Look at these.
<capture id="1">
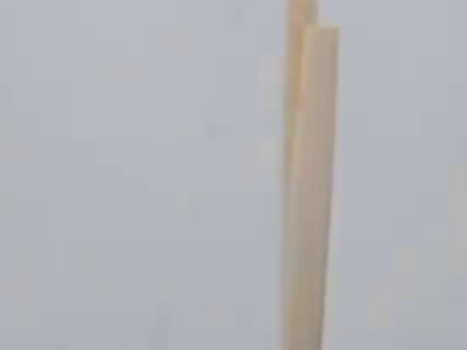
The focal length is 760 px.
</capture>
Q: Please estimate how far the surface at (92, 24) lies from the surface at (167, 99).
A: About 63 millimetres
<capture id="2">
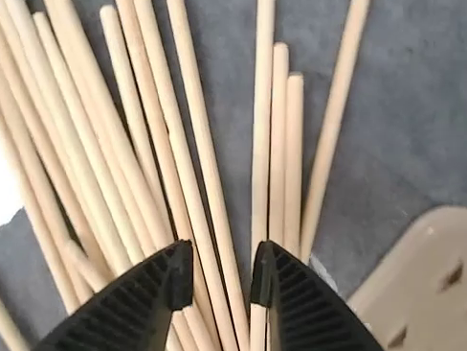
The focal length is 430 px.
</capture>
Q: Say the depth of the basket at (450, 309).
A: About 123 millimetres
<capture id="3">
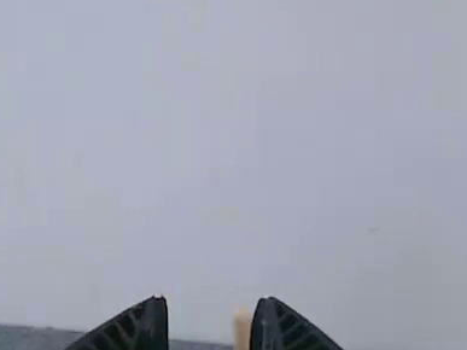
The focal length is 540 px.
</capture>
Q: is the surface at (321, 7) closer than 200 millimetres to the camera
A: No
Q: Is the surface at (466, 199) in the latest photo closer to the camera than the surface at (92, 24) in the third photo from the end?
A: Yes
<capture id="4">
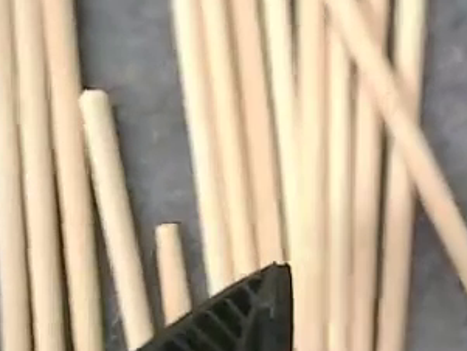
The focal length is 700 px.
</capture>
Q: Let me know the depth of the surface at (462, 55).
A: About 143 millimetres
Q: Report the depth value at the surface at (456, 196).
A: About 148 millimetres
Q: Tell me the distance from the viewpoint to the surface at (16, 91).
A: About 158 millimetres
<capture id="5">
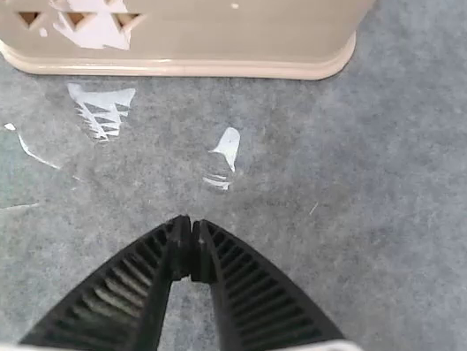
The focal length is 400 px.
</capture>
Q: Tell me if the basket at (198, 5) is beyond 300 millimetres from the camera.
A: No
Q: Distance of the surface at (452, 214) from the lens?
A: About 157 millimetres
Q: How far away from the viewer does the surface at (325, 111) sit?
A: About 166 millimetres
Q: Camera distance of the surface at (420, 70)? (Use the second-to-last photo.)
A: About 145 millimetres
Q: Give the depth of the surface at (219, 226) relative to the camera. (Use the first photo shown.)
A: About 478 millimetres
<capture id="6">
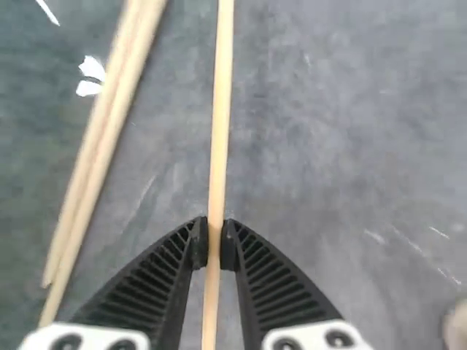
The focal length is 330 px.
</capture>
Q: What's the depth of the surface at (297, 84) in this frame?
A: About 133 millimetres
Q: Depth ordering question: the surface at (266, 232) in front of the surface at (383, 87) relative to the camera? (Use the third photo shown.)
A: No
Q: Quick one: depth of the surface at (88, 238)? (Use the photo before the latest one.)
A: About 153 millimetres
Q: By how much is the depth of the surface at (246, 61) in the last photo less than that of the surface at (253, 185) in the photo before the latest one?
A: 29 millimetres
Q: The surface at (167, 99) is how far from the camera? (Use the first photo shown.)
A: About 480 millimetres
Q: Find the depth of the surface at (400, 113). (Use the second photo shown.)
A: About 157 millimetres
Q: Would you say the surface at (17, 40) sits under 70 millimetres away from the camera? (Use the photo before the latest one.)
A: No
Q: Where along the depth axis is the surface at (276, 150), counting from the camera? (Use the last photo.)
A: About 141 millimetres
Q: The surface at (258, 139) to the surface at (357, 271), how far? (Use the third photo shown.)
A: About 146 millimetres
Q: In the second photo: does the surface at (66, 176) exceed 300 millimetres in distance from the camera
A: No
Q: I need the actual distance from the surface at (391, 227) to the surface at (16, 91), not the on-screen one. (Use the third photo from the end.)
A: About 85 millimetres
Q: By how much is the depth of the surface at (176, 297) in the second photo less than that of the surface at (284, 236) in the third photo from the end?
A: 39 millimetres
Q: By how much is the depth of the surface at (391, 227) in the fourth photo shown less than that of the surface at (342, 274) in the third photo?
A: 317 millimetres
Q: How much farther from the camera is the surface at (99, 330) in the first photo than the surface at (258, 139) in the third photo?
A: 97 millimetres
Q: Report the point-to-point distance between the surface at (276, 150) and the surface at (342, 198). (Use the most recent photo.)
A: About 37 millimetres
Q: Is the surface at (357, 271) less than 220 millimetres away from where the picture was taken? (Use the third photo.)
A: No
